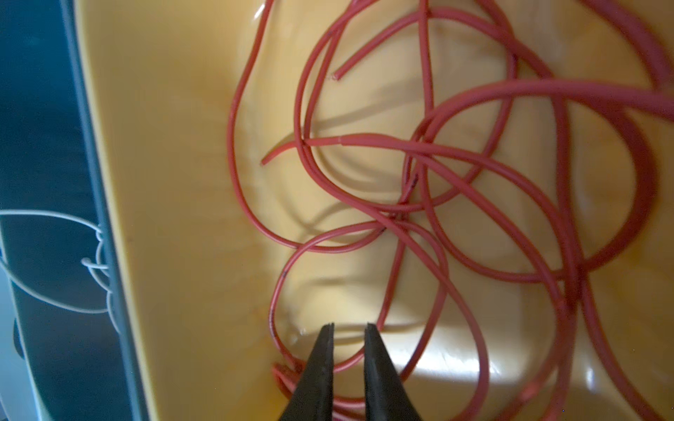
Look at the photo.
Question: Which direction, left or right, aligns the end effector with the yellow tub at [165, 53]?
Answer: Left

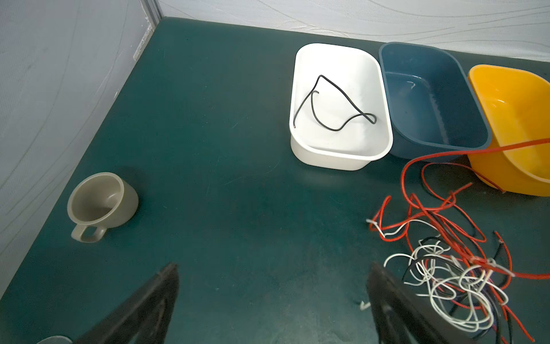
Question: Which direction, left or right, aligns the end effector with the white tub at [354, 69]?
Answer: Right

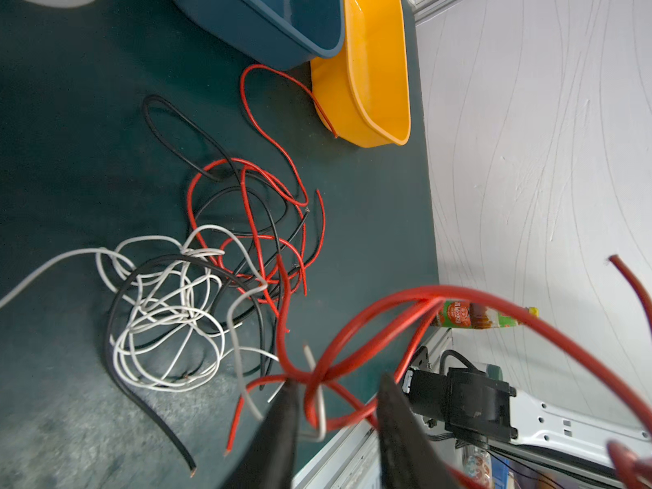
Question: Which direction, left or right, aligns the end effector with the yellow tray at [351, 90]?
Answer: Right

